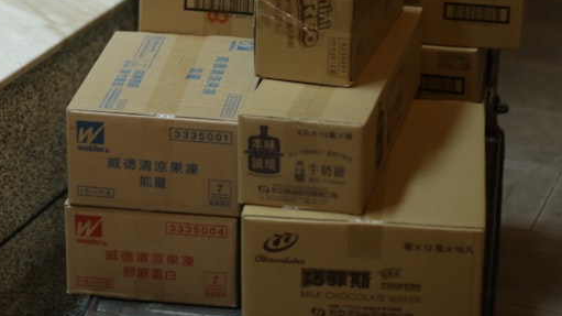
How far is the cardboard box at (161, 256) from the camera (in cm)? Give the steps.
Edges: (65, 248), (238, 264)
True size ≈ 30.9 cm
Size in the image = √((238 − 65)² + (264 − 248)²) = 174 px
Focal length ≈ 1290 px
Distance = focal length × true size / size in the image = 1290 × 30.9 / 174 = 229.1 cm
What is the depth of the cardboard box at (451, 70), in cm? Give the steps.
Edges: (420, 73), (485, 73)
True size ≈ 13.1 cm
Size in the image = 485 − 420 = 65 px
Distance = focal length × true size / size in the image = 1290 × 13.1 / 65 = 260.0 cm
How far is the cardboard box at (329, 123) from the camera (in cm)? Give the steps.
Edges: (420, 9), (241, 203)
True size ≈ 43.3 cm
Size in the image = √((420 − 241)² + (203 − 9)²) = 264 px
Distance = focal length × true size / size in the image = 1290 × 43.3 / 264 = 211.6 cm
